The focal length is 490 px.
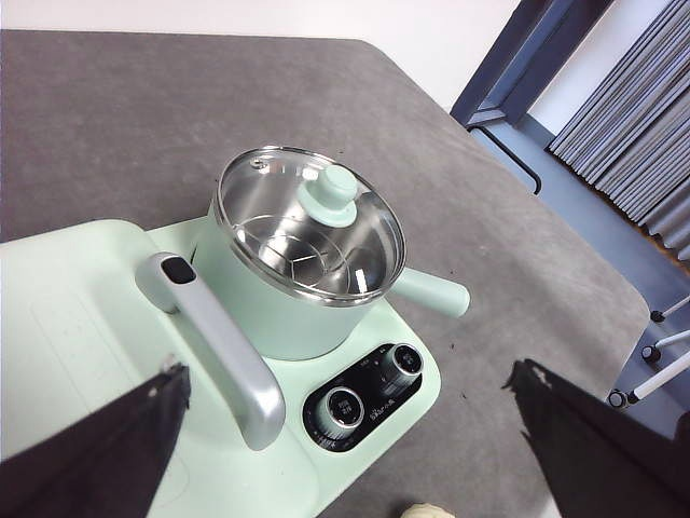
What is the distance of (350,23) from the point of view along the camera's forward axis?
1006 mm

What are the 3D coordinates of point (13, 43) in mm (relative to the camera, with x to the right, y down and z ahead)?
(-398, -253, 572)

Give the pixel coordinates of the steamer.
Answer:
(303, 260)

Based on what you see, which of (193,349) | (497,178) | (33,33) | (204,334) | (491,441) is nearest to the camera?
(204,334)

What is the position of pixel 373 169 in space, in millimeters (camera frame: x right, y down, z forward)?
(31, -137, 748)

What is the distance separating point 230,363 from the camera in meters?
0.30

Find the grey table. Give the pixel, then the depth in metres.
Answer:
[163,120], 0.602 metres

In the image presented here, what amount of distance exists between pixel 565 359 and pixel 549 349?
26 mm

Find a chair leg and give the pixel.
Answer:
[668,373]

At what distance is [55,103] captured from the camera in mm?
541

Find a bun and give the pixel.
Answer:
(428, 509)

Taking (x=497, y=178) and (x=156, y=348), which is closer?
(x=156, y=348)

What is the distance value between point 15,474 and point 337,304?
0.899 ft

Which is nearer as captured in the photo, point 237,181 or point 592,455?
point 592,455

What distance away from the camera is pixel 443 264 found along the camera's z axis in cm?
67.0

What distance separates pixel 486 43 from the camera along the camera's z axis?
4.700ft

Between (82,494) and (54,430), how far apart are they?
0.724 ft

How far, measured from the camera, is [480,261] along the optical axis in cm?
71.6

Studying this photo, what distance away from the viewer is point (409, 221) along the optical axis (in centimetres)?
70.1

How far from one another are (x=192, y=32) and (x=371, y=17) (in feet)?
1.39

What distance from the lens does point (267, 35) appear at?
880 mm
